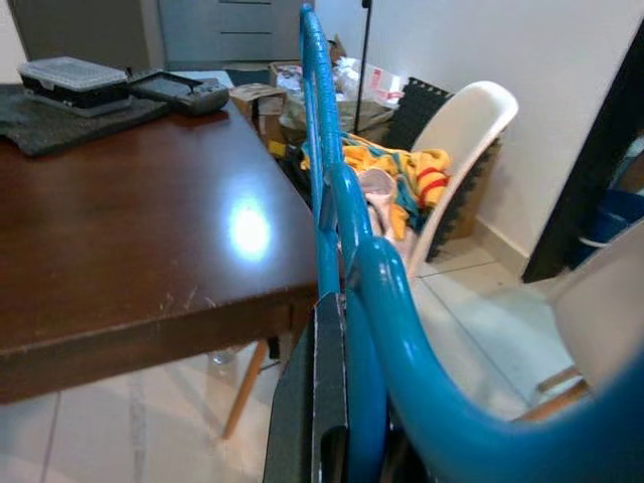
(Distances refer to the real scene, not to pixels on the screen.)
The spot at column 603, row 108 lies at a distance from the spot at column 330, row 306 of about 134.6 centimeters.
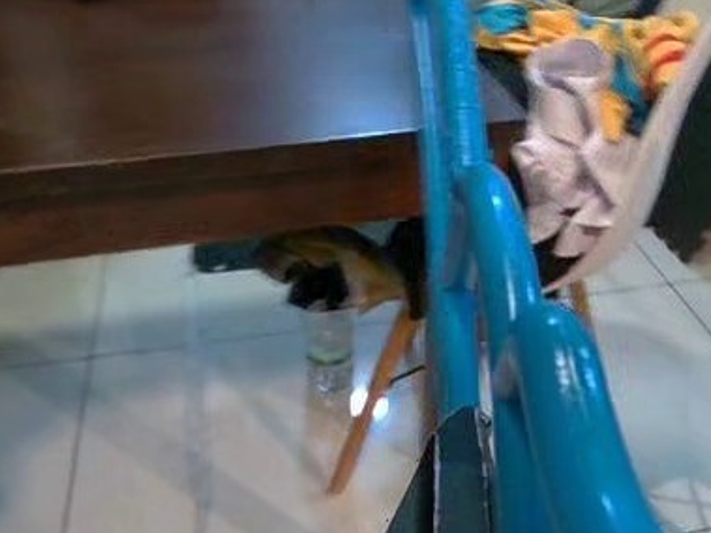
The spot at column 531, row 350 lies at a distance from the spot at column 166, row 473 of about 115.0 centimeters.
